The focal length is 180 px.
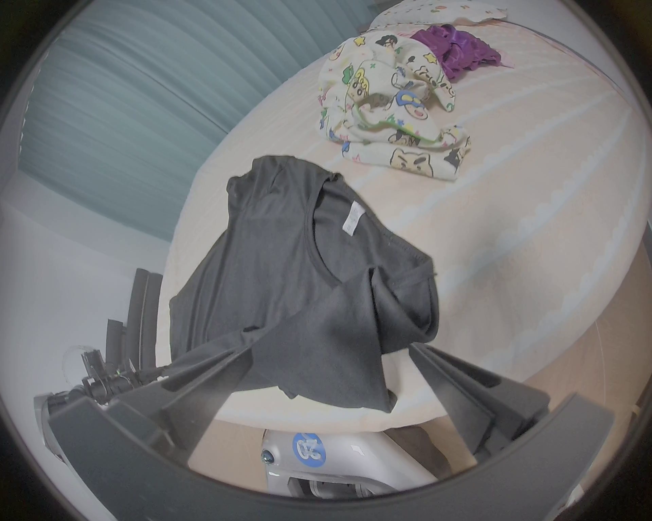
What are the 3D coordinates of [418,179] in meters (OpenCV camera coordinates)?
(0.104, -0.090, 0.172)

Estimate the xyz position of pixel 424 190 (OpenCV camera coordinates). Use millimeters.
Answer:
(104, -74, 164)

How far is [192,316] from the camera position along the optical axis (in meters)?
0.334

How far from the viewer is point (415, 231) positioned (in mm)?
158

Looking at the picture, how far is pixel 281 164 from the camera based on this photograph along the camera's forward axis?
301 mm

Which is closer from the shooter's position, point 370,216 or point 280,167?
point 370,216

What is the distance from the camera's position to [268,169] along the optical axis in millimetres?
320

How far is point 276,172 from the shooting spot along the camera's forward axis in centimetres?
30.4

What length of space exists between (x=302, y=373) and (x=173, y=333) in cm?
48.4

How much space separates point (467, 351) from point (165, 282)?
98.5 cm

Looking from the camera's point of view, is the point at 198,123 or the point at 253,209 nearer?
the point at 253,209

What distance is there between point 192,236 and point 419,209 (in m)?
0.679

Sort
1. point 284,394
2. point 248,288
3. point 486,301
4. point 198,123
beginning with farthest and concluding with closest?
point 198,123
point 248,288
point 284,394
point 486,301

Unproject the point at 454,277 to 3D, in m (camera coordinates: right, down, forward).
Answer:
(0.107, 0.014, 0.126)

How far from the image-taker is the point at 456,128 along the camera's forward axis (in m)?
0.130

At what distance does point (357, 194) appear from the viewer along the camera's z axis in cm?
18.7

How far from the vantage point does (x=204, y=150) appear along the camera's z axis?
1216mm

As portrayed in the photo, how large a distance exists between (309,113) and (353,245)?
1.329 feet

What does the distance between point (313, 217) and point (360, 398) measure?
0.666 ft

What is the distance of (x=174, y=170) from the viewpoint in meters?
1.247

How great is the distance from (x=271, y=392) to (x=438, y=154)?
0.328 metres

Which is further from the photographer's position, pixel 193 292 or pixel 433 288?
pixel 193 292

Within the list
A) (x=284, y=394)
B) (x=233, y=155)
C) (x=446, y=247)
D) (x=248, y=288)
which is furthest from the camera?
(x=233, y=155)
